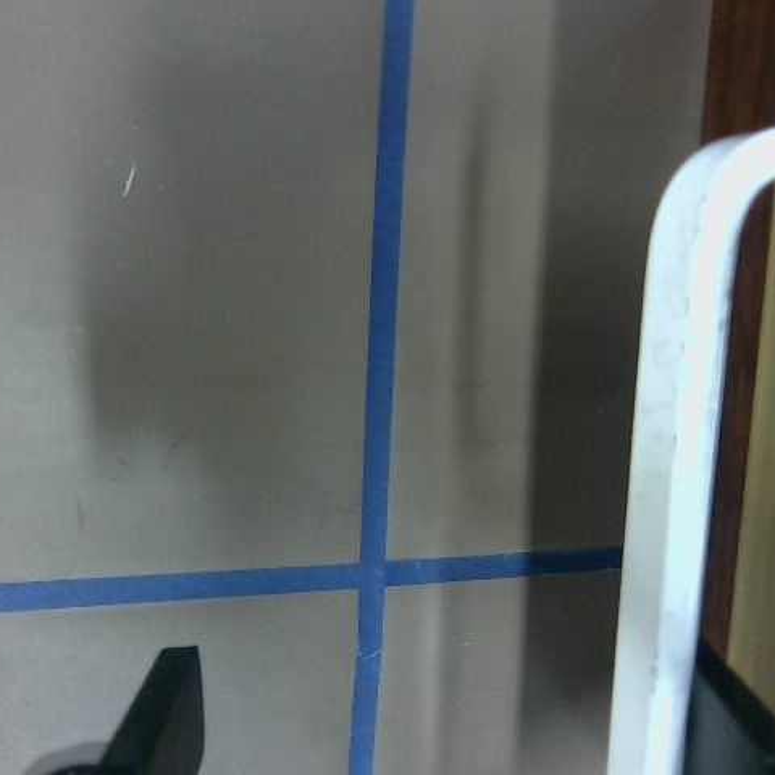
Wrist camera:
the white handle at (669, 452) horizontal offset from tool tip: 4.3 centimetres to the right
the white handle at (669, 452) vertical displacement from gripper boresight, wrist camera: 4.9 centimetres up
